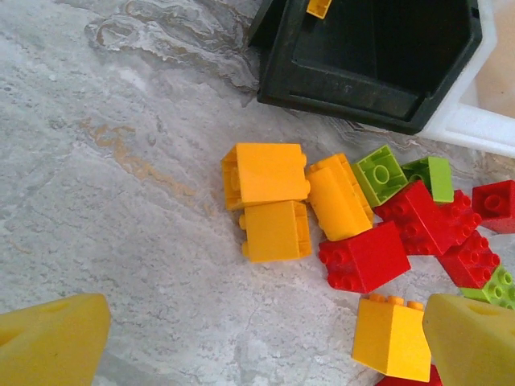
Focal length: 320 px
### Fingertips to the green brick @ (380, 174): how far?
Distance is 0.153 metres.

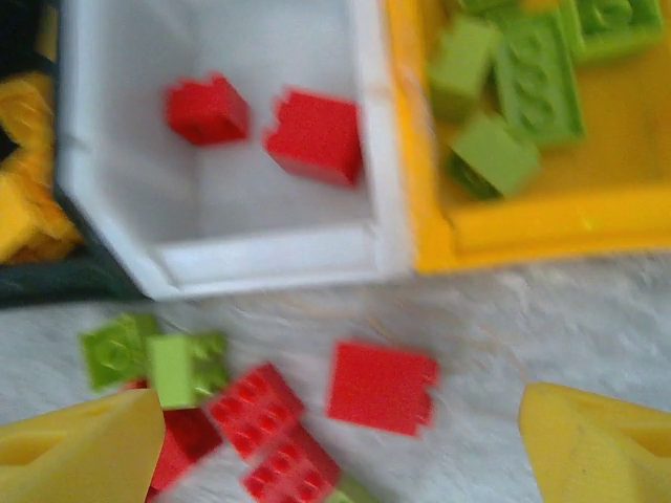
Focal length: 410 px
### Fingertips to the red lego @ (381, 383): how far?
Distance is 0.074 metres.

